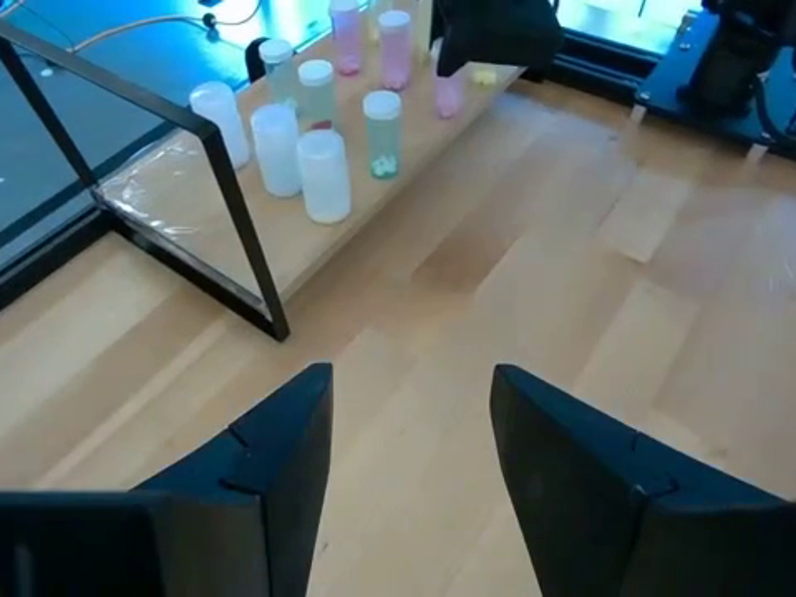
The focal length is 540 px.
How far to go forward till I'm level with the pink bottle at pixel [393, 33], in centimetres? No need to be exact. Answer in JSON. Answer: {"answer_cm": 40}
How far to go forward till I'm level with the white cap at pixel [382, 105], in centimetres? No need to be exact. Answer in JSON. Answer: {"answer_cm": 30}
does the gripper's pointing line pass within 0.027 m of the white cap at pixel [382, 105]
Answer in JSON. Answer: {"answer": false}
